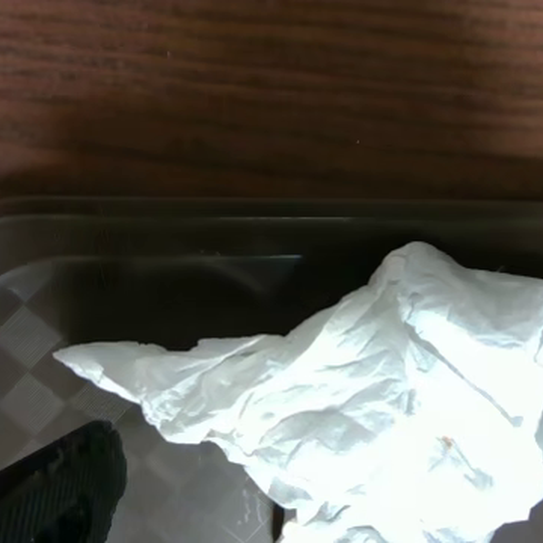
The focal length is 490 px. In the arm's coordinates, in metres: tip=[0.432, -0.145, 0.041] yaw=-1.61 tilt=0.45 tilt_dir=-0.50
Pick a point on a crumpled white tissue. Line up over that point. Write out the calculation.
Crumpled white tissue: at (418, 394)
Going straight down, the gripper lands at: (318, 399)
Offset right in the picture ~ 0.025 m
Offset up in the picture ~ 0.001 m
Picture right, in the arm's axes = (cos(yaw), sin(yaw)) = (cos(-1.61), sin(-1.61)) = (-0.039, -0.999)
Picture up, in the arm's axes = (-sin(yaw), cos(yaw)) = (0.999, -0.039)
Move = offset right * picture right + offset up * picture up = 0.025 * (-0.039, -0.999) + 0.001 * (0.999, -0.039) = (0.000, -0.025) m
New position = tip + move = (0.432, -0.145) + (0.000, -0.025) = (0.432, -0.170) m
Distance to move = sqrt(0.000**2 + (-0.025)**2) = 0.025 m
Already lined up (within 0.02 m)? 0.025 >= 0.02, so no
